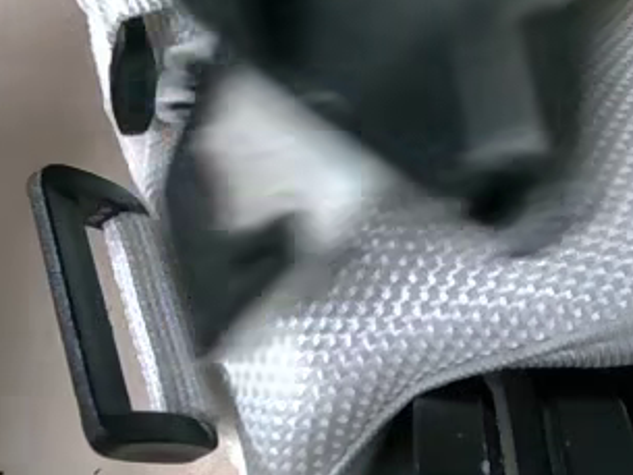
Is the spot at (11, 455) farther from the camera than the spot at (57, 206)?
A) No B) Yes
B) Yes
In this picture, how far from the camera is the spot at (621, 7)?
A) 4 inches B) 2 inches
A) 4 inches
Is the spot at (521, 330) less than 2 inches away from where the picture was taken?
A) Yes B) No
B) No
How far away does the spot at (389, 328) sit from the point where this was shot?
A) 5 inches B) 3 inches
B) 3 inches
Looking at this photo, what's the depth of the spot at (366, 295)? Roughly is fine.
3 inches.
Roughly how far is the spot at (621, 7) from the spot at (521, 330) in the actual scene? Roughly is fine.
2 inches.
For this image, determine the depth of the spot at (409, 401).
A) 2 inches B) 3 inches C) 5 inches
B) 3 inches
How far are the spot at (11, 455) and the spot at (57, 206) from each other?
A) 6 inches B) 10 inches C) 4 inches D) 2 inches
D) 2 inches
